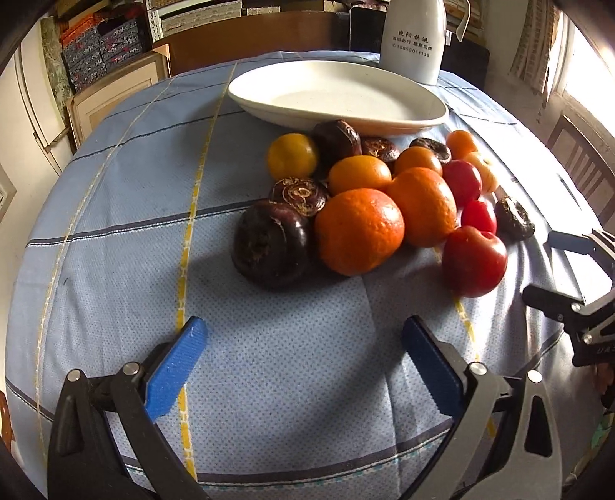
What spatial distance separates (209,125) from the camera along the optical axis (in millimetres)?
227

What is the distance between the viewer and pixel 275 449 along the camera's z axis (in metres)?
0.079

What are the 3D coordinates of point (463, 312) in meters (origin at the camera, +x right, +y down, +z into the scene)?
(0.093, 0.034, 0.112)

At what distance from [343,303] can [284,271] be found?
0.036 metres

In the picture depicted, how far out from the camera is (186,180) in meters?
0.175

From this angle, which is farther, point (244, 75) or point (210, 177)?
point (244, 75)

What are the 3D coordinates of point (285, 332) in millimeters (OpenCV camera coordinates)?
(-9, 39, 111)

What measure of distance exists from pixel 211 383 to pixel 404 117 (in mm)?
302

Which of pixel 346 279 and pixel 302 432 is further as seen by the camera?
pixel 346 279

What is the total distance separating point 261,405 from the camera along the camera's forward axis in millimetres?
91

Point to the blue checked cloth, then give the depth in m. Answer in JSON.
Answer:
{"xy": [115, 215], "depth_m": 0.157}

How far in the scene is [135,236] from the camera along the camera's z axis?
145 mm

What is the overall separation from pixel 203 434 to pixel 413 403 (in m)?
0.102

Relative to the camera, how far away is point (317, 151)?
146 mm

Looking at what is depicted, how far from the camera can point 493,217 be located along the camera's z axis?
124mm

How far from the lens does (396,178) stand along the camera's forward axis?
0.123 m

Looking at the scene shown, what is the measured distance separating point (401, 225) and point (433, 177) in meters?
0.039

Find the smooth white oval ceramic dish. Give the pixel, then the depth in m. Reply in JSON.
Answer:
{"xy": [269, 83], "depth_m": 0.257}

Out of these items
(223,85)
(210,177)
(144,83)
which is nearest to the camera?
(210,177)
